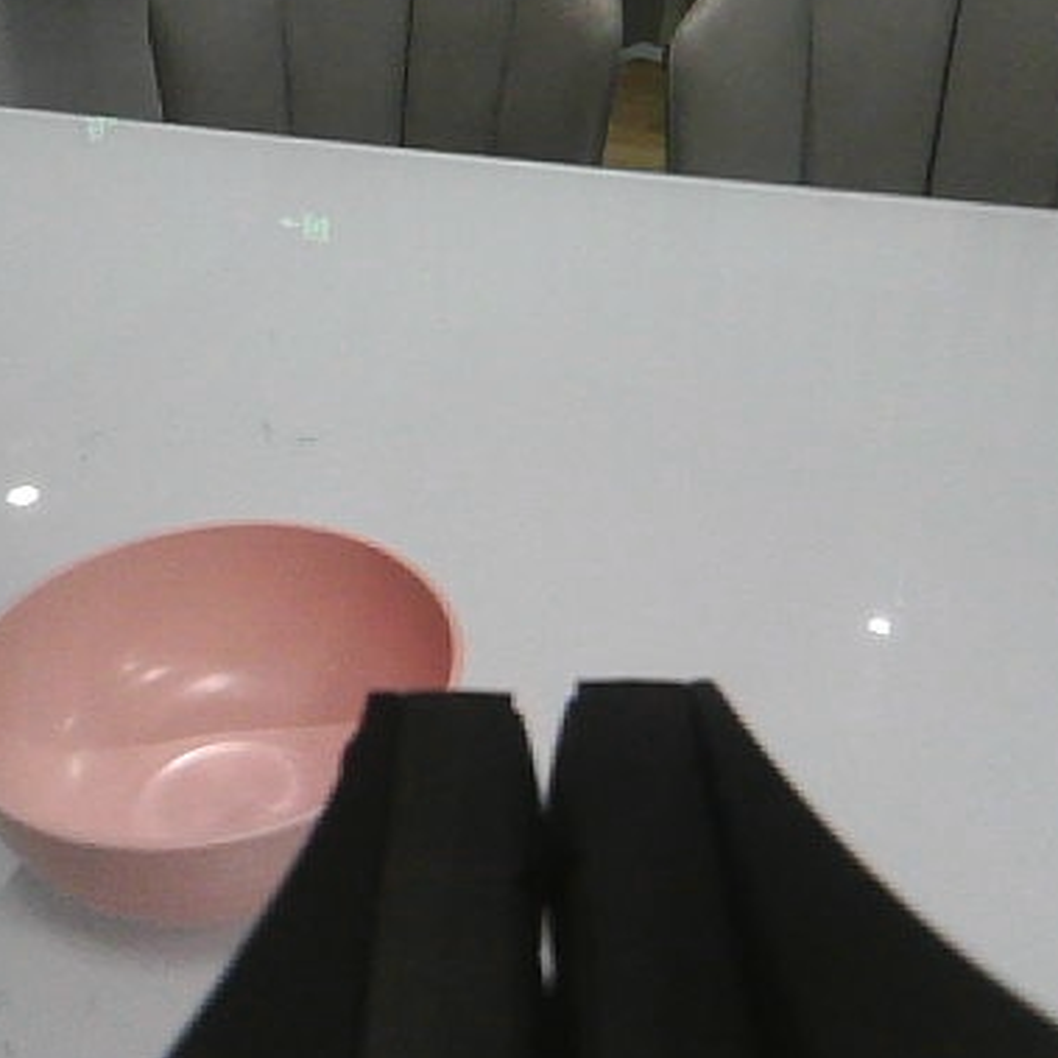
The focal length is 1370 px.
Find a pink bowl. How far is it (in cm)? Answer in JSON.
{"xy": [149, 718], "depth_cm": 39.7}
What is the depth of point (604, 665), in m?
0.457
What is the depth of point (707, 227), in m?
0.815
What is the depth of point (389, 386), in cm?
63.1
